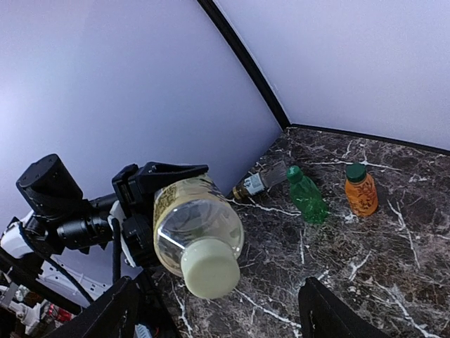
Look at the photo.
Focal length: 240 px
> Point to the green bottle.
x=306, y=195
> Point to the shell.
I can't see the shell here.
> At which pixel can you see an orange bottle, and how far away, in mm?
x=361, y=189, 398 millimeters
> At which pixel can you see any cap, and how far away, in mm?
x=209, y=267, 114 millimeters
